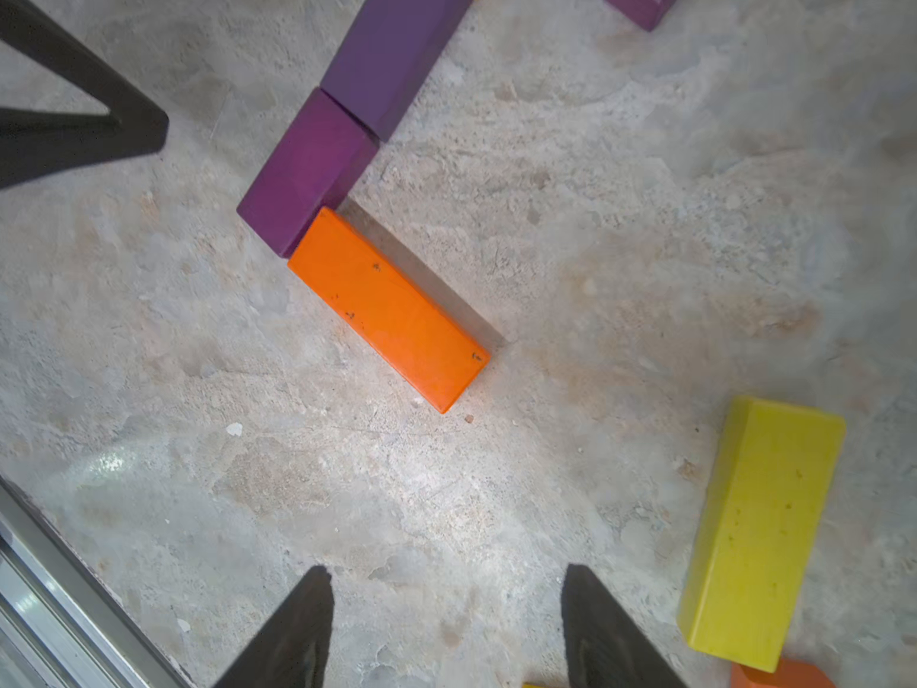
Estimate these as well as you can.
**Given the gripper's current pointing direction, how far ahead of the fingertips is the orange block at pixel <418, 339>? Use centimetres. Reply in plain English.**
Projected onto the approach axis, the distance from the fingertips to the orange block at pixel <418, 339> comes to 8.5 cm.

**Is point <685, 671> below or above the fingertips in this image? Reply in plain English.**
Point <685, 671> appears below the fingertips in the image.

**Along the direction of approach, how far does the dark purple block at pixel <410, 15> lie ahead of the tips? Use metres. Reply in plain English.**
The approach-axis offset between the TCP and the dark purple block at pixel <410, 15> is 0.127 m.

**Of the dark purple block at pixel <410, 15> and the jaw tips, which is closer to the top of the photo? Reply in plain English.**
The dark purple block at pixel <410, 15> is closer to the top edge than the jaw tips.

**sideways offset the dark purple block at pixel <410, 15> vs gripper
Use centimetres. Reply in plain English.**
Lining my fingers up with the dark purple block at pixel <410, 15> takes a sideways move of 1.5 cm left.

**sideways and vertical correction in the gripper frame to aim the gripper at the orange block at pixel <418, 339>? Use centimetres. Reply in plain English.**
In the end effector's frame, pointing the fingers straight at the orange block at pixel <418, 339> calls for a shift of 1.3 cm left and 2.0 cm up.

